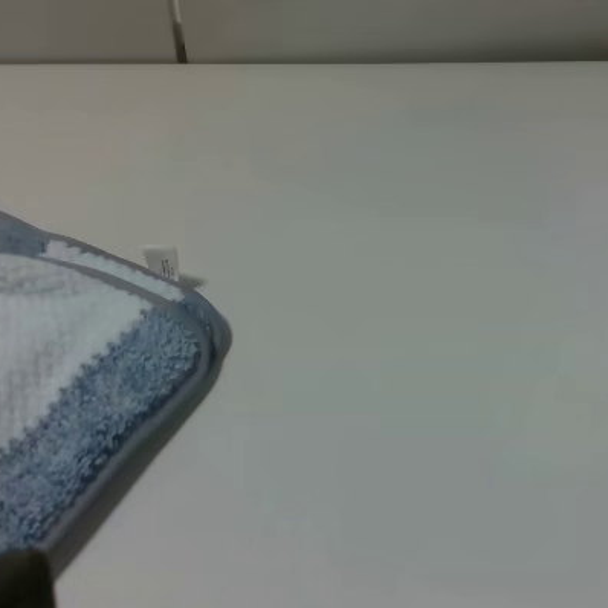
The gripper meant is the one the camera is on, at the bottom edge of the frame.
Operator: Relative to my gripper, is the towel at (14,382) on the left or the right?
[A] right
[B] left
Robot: B
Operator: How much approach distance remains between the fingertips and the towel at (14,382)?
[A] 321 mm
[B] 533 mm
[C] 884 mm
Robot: A
